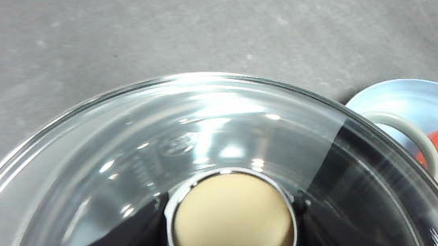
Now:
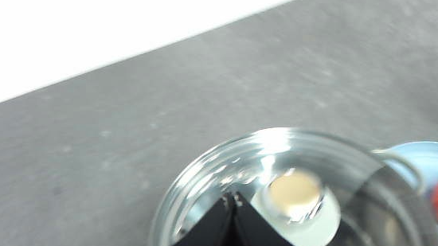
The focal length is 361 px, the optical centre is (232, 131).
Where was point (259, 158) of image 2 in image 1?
[196, 118]
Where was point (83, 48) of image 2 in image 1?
out of view
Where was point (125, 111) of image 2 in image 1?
out of view
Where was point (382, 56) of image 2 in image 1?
out of view
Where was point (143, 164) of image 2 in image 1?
[27, 104]
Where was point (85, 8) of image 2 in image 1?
out of view
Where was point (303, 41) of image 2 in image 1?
out of view
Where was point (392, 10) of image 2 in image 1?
out of view
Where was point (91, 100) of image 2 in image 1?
out of view
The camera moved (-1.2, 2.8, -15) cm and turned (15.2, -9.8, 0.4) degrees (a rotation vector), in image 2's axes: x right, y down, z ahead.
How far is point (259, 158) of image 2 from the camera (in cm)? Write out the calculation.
In image 1: (196, 118)
Lens distortion: small
Without the rotation = (196, 118) rotated by (-15.2, 9.8, -0.4) degrees = (258, 215)
Shift in y = 215 - 158 = 57 px
Pixels from centre = 215 - 131 = 84 px
Depth = (focal length · move down - pixels from centre · move ahead) / shift = (361 · 2.8 - 84 · (-15)) / 57 = (1010.8 - (-1260)) / 57 = 2270.8 / 57 = 39.8 cm
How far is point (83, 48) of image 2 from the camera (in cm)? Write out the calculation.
In image 1: out of view, so can't triangulate
Depth ≈ 71.8 cm
